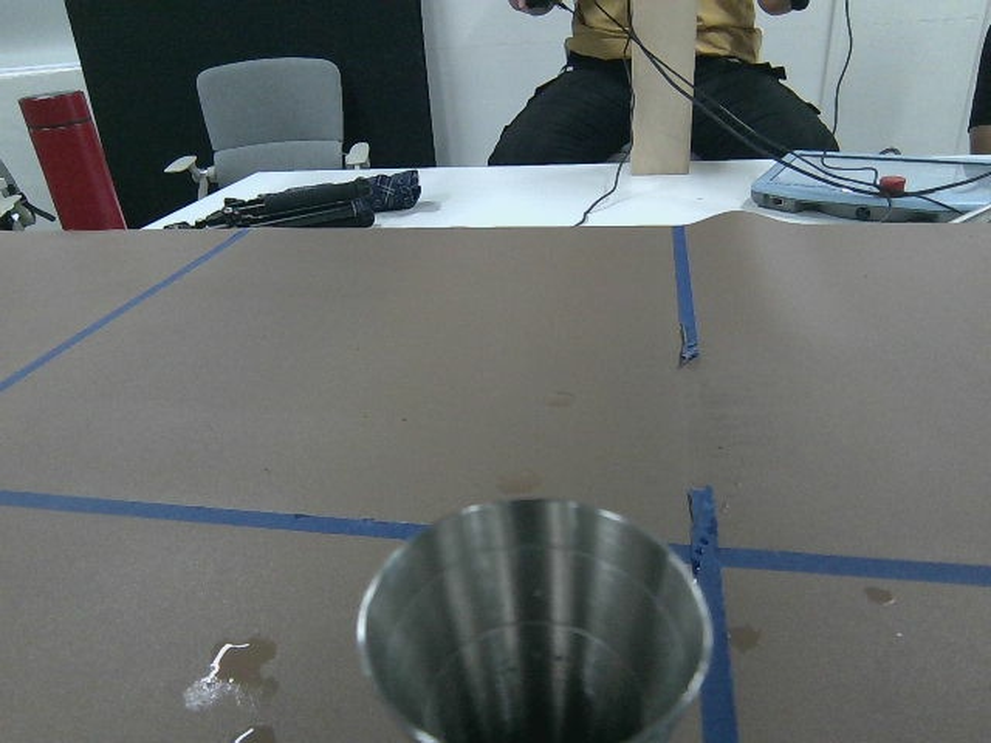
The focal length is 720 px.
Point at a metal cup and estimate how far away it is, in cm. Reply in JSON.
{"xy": [534, 635], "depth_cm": 13.3}
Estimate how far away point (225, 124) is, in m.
2.29
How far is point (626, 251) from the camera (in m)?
0.57
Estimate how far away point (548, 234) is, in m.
0.62
